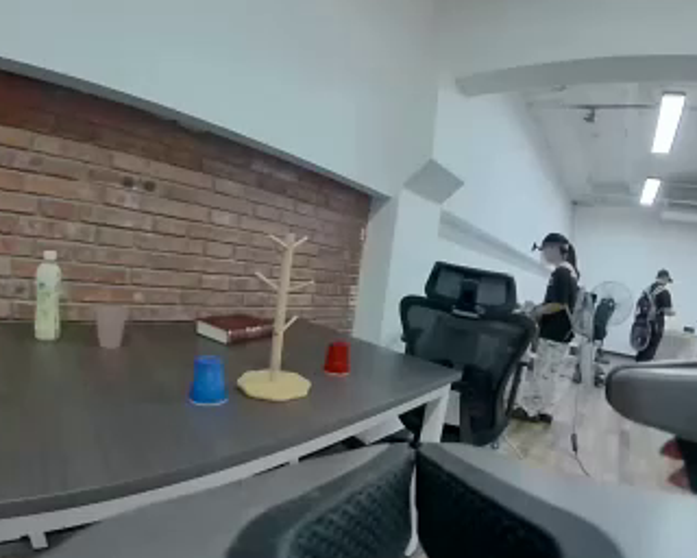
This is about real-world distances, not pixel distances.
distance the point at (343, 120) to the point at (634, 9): 149 centimeters
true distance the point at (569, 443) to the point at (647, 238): 453 centimeters
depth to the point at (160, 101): 87 centimeters
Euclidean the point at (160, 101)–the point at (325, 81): 68 centimeters
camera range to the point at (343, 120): 136 centimeters
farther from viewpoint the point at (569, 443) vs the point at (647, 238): the point at (647, 238)
